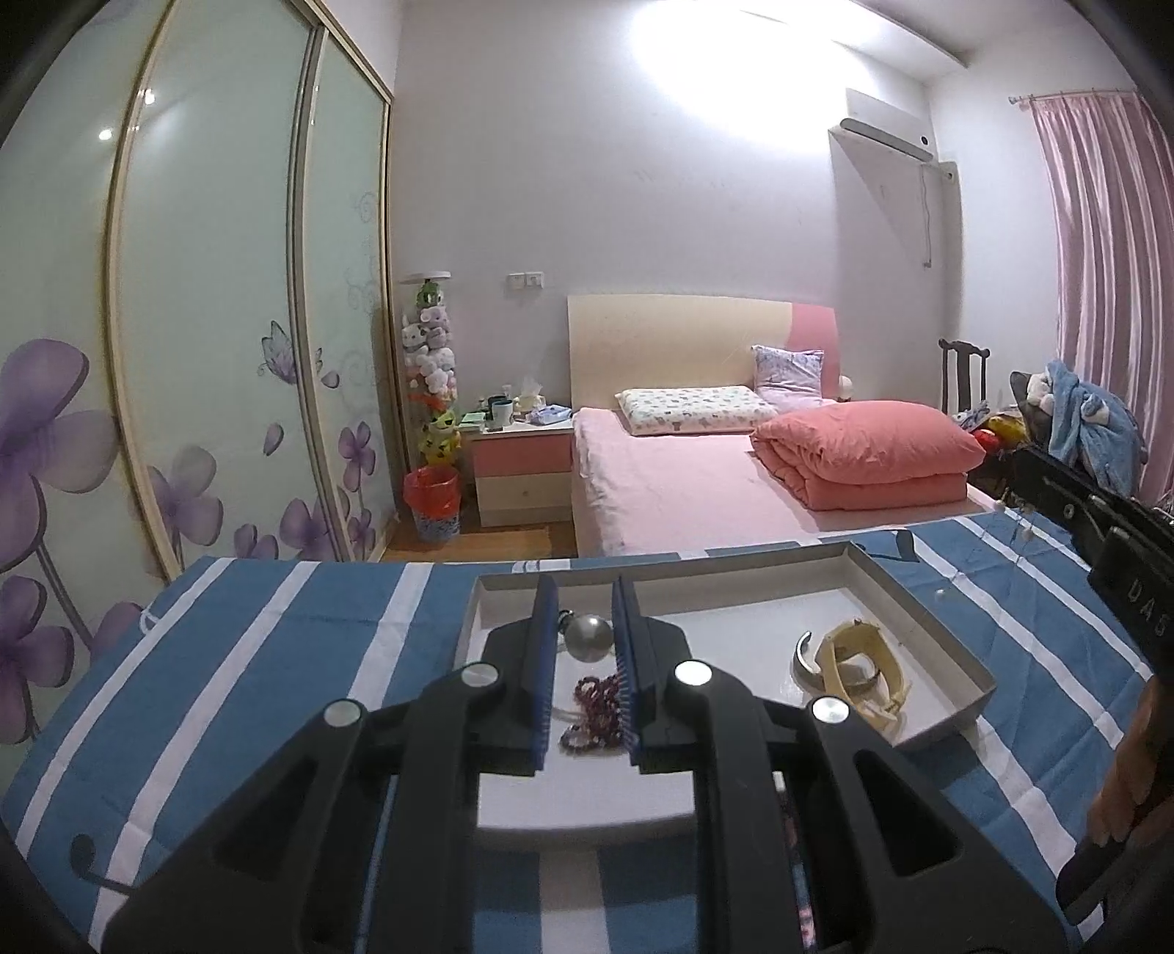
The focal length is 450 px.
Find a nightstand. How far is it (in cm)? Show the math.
Pixel: (523, 461)
Edges: (518, 422), (523, 524)
Size in the image = sqrt((523 - 518)^2 + (524 - 422)^2) = 102 px
Real size: about 46.4 cm
Depth = focal length * real size / size in the image = 450 * 46.4 / 102 = 204.7 cm
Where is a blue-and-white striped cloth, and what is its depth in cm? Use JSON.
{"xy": [250, 643], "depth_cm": 27.8}
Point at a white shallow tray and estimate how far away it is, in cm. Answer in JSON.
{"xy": [743, 610], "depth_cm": 32.9}
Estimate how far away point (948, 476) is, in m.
1.077
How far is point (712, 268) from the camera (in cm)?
203.9
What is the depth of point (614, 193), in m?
1.879
